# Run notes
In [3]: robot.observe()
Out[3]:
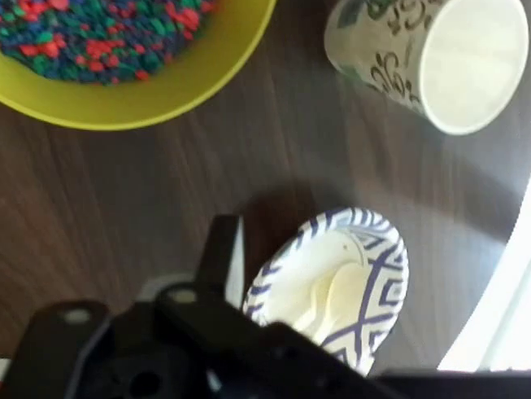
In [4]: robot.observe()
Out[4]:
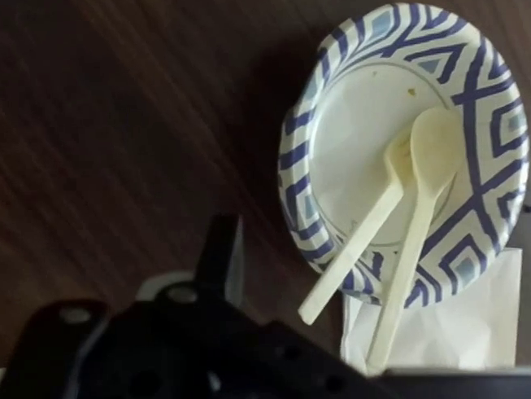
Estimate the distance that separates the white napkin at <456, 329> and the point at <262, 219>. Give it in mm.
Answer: 150 millimetres
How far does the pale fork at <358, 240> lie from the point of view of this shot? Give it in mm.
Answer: 286 millimetres
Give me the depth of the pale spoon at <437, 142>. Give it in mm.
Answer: 327 millimetres
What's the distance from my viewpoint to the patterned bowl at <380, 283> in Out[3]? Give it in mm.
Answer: 506 millimetres
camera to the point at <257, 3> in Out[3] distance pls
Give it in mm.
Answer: 320 millimetres
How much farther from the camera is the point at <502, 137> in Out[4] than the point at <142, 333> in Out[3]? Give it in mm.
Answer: 211 millimetres
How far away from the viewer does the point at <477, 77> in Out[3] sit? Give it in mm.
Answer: 359 millimetres
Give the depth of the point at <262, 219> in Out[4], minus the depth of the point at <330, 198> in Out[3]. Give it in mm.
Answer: -175 millimetres
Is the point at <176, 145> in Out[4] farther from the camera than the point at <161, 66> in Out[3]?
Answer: no
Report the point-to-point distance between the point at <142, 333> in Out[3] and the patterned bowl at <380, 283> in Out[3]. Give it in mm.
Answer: 412 millimetres
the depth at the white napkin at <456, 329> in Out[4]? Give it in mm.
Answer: 362 millimetres
